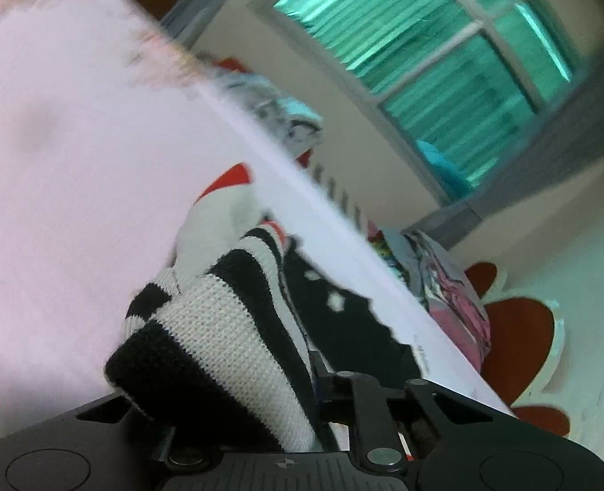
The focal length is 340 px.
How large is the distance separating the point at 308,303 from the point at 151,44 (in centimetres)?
36.0

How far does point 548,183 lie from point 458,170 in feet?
2.01

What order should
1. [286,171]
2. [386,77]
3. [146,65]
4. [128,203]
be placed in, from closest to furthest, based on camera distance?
[128,203]
[146,65]
[286,171]
[386,77]

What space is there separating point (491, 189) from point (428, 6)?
1117 mm

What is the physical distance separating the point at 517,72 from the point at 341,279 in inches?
78.14

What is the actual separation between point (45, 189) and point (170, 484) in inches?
6.10

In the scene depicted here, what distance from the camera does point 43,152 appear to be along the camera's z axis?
0.463 feet

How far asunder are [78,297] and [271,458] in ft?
0.36

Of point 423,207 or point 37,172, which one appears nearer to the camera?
point 37,172

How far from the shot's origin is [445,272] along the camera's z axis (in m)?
1.15

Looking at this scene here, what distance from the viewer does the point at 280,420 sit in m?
0.07

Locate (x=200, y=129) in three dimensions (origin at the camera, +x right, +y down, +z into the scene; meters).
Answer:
(-0.096, -0.114, 0.303)

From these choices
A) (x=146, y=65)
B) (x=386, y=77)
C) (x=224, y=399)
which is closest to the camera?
(x=224, y=399)

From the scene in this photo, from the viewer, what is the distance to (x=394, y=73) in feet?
5.47

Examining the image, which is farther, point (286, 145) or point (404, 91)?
point (404, 91)

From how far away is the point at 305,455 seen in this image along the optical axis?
58 mm

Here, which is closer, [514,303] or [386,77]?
[514,303]

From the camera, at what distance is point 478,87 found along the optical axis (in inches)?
64.77

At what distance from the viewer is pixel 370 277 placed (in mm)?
412

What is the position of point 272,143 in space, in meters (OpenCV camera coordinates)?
(-0.039, -0.136, 0.432)

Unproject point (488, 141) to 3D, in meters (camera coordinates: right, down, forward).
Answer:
(1.157, -0.670, 1.799)

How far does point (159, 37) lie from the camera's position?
0.36 meters

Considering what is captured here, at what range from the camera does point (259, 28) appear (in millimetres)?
1483
